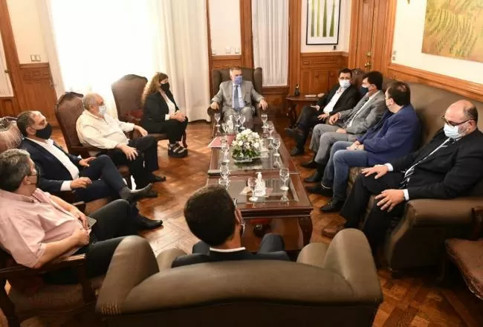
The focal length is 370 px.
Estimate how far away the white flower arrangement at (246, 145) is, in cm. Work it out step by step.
Edge pixels: (248, 128), (248, 158)
Real span ≈ 24.4 cm
Span in the image = 158 - 128 = 30 px
Distance from the camera = focal length * real span / span in the image = 370 * 24.4 / 30 = 300.9 cm
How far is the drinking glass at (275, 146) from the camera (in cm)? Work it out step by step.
Edge pixels: (276, 137), (276, 155)
Real span ≈ 15.8 cm
Span in the image = 155 - 137 = 18 px
Distance from the camera = focal length * real span / span in the image = 370 * 15.8 / 18 = 324.8 cm
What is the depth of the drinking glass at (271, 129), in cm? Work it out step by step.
Edge pixels: (271, 121), (270, 139)
Real span ≈ 16.9 cm
Span in the image = sqrt((271 - 270)^2 + (139 - 121)^2) = 18 px
Distance from the camera = focal length * real span / span in the image = 370 * 16.9 / 18 = 347.4 cm
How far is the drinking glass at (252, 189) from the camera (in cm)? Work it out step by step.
Edge pixels: (251, 177), (253, 202)
Real span ≈ 16.7 cm
Span in the image = sqrt((253 - 251)^2 + (202 - 177)^2) = 25 px
Distance from the camera = focal length * real span / span in the image = 370 * 16.7 / 25 = 247.2 cm
